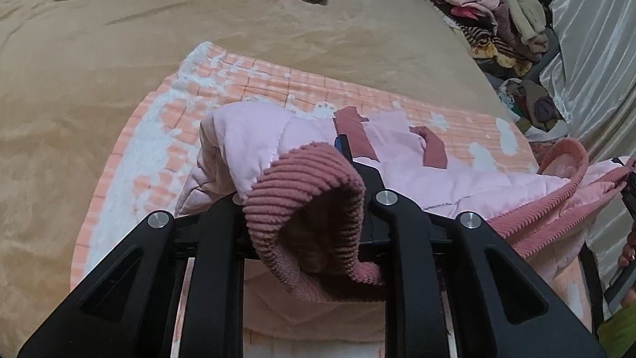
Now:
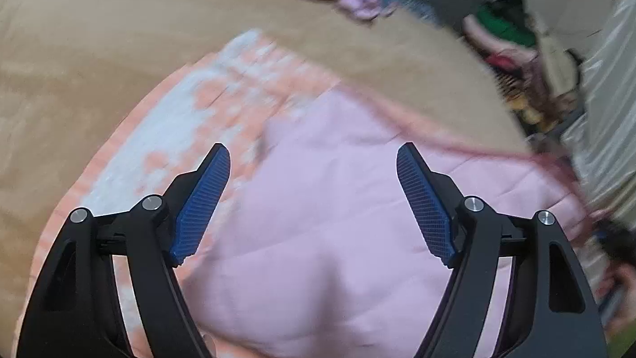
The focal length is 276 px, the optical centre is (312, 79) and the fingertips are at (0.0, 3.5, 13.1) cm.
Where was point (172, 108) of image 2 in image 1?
[146, 135]
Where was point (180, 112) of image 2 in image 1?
[153, 137]
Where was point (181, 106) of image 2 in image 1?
[153, 131]
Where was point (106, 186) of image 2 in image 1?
[109, 213]
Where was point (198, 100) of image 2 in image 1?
[166, 123]
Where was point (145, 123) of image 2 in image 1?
[127, 153]
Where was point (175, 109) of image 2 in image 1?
[149, 135]
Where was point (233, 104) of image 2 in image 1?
[195, 119]
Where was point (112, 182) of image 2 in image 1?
[113, 209]
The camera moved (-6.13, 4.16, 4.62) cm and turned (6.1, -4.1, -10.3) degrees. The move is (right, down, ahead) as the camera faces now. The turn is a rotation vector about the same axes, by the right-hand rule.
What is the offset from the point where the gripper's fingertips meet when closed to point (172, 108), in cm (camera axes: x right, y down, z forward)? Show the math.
Same point in image 1: (146, 135)
Lens distortion: large, but it mostly cancels out here
Without the rotation = (146, 135) rotated by (-6.1, 4.1, 10.3) degrees = (159, 135)
Shift in y = 135 - 108 = 27 px
Pixels from centre = 135 - 79 = 56 px
Depth = (focal length * move down - pixels from centre * move ahead) / shift = (276 * 4.16 - 56 * 4.62) / 27 = (1148.16 - 258.72) / 27 = 889.44 / 27 = 32.9 cm
Right of the camera: about -18.4 cm
Down from the camera: about 3.8 cm
From the fingertips = (right, down, depth) - fingertips = (-18.4, 3.8, 32.9) - (0.0, 3.5, 13.1) = (-18.4, 0.3, 19.8) cm
Between the fingers? no
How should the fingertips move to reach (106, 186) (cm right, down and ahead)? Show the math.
Same point in image 1: (109, 213)
Lens distortion: too large to triangulate
Depth by eye: about 20.1 cm
Right of the camera: about -20.5 cm
Down from the camera: about 10.6 cm
From the fingertips = (right, down, depth) - fingertips = (-20.5, 10.6, 20.1) - (0.0, 3.5, 13.1) = (-20.5, 7.1, 7.0) cm
Between the fingers? no
